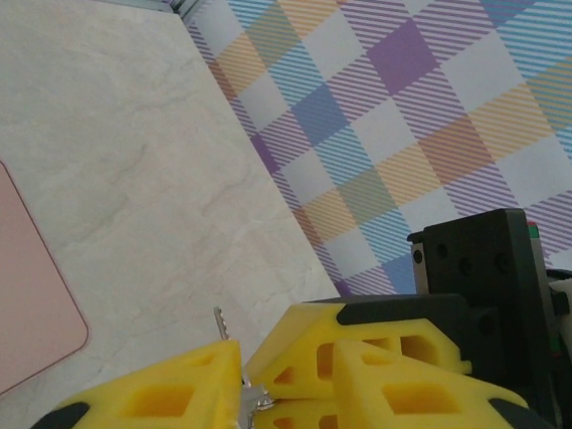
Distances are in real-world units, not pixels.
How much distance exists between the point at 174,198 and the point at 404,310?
48.1 centimetres

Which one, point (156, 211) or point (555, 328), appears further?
point (156, 211)

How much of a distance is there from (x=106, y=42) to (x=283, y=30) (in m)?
0.31

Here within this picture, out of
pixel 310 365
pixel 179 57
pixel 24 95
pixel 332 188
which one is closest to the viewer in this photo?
pixel 310 365

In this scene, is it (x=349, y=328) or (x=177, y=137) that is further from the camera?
(x=177, y=137)

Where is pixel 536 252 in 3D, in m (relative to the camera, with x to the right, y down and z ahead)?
(0.080, 0.012, 0.126)

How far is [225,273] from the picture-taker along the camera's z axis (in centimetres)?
56.6

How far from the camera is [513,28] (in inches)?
22.07

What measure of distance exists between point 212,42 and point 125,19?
0.21m

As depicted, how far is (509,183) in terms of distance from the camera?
624 millimetres

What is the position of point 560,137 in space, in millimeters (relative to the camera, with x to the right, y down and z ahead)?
(403, -114, 574)

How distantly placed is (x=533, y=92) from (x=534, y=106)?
0.02 metres

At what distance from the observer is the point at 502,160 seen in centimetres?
61.9

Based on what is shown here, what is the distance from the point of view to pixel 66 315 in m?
0.31

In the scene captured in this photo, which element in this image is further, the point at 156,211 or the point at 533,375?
the point at 156,211

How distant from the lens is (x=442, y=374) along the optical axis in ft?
0.23

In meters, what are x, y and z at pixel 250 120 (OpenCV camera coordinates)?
(-0.073, -0.195, 0.812)

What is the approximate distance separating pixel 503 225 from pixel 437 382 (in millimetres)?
73

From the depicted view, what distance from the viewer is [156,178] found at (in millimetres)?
543

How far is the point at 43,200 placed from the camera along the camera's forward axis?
1.368ft

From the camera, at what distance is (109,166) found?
495 millimetres

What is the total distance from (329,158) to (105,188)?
1.372 ft

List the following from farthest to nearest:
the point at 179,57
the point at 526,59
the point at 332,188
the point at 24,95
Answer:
the point at 332,188 > the point at 179,57 > the point at 526,59 > the point at 24,95
